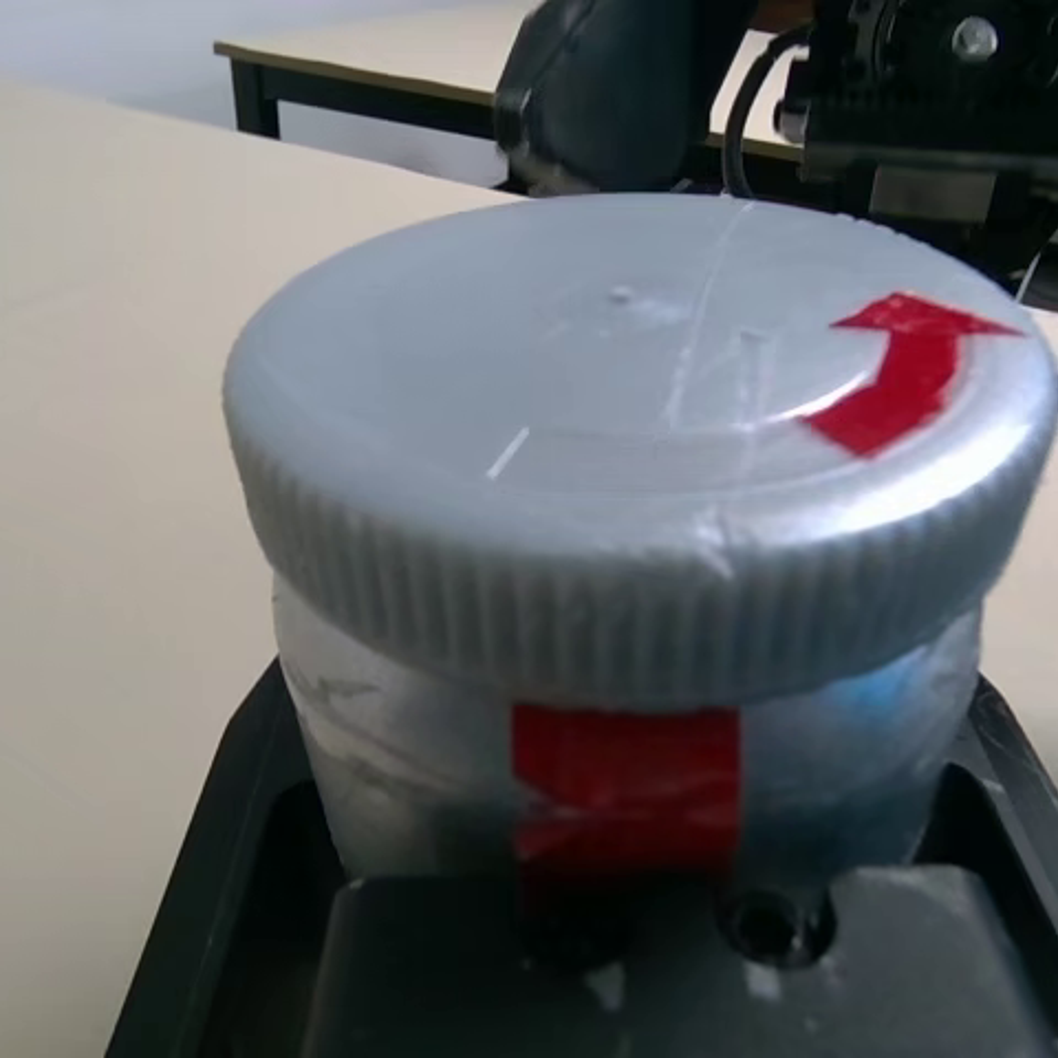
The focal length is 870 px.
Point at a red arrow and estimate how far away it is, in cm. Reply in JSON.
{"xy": [904, 397], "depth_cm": 6.0}
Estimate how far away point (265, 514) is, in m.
0.063
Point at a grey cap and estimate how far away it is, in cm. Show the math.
Location: (673, 450)
Endpoints: (234, 451), (1045, 451)
Size in pixels = 1045 - 234 = 811 px
Physical size: about 5.7 cm
Depth = focal length * physical size / size in pixels = 870 * 5.7 / 811 = 6.1 cm
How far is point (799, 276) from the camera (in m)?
0.075
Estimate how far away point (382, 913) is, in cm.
6.1
